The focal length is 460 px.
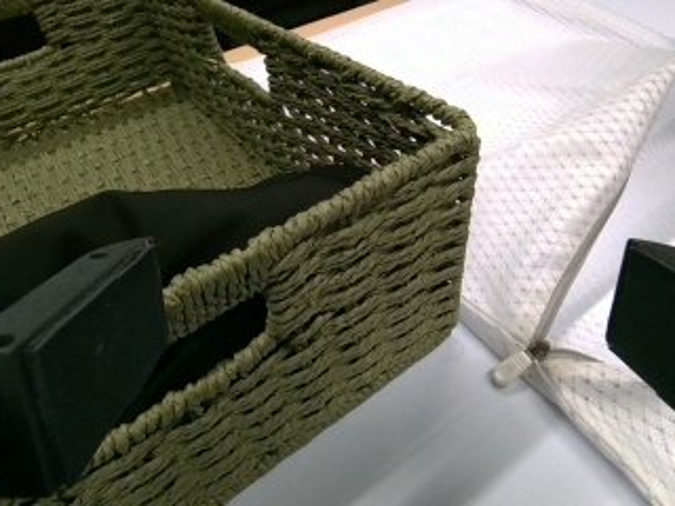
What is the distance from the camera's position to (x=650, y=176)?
0.29 m

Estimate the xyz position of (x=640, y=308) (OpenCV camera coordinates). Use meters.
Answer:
(0.057, 0.011, 0.084)

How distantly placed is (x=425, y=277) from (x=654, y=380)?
0.11 meters

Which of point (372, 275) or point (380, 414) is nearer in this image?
point (372, 275)

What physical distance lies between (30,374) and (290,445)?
15.1 cm

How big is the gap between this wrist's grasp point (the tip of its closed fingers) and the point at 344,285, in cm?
4.5

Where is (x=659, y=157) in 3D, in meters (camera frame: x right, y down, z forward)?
(0.222, -0.066, 0.306)

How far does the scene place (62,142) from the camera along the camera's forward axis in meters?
0.39

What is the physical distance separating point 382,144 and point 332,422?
0.408 feet

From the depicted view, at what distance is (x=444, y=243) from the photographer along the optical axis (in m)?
0.17

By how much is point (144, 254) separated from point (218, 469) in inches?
4.60

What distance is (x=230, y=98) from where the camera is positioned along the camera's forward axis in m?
0.34

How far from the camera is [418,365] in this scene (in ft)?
0.72

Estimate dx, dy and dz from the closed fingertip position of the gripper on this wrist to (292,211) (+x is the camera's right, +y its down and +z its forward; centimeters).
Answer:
(-3.0, -2.1, 4.7)

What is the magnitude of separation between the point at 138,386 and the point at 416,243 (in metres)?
0.11

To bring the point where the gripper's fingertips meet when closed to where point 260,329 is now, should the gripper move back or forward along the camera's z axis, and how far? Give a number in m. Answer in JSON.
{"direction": "forward", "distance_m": 0.040}

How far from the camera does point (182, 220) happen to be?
15.5 centimetres

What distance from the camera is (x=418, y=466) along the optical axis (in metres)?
0.19

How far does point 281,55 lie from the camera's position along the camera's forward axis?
229 mm

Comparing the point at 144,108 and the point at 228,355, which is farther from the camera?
the point at 144,108

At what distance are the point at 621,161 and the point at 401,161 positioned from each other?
14.8 cm

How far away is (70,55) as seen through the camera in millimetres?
382

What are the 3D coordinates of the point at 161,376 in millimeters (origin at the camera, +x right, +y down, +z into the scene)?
(-55, 39, 144)

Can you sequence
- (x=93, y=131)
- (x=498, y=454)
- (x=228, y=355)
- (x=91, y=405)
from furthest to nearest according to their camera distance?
(x=93, y=131)
(x=498, y=454)
(x=228, y=355)
(x=91, y=405)

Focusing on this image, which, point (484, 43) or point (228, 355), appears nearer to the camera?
point (228, 355)

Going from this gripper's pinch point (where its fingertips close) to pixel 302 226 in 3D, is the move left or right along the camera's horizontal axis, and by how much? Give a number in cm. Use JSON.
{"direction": "left", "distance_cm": 2.4}

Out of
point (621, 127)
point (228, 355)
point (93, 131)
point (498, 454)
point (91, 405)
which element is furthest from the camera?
point (93, 131)
